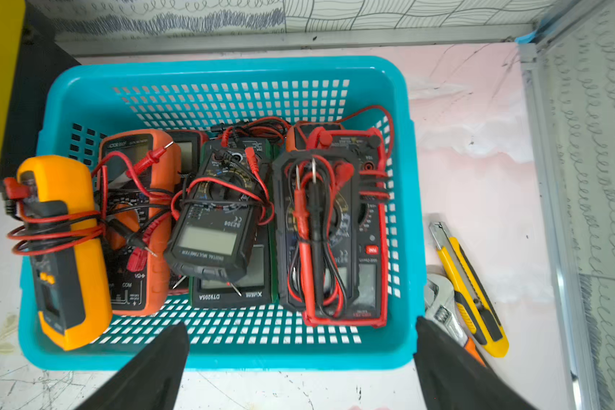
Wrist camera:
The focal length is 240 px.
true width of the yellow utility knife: 34 millimetres
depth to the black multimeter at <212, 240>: 198 millimetres
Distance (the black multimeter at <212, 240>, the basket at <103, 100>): 202 millimetres
